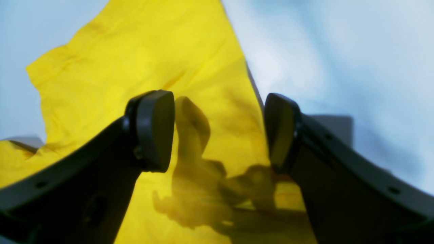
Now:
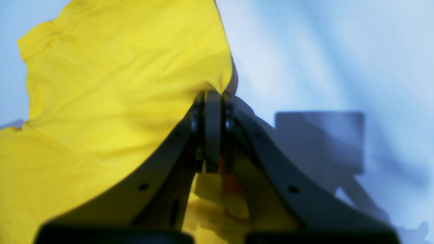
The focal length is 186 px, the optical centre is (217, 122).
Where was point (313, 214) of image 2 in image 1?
on the gripper
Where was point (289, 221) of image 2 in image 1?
on the gripper
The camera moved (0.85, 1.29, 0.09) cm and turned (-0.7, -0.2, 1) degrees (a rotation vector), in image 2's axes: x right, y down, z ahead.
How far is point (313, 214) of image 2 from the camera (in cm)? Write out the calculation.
In image 1: it moves with the camera, so can't triangulate
Depth ≈ 4.9 cm
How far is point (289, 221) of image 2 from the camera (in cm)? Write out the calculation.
In image 1: it moves with the camera, so can't triangulate
Depth ≈ 5.1 cm
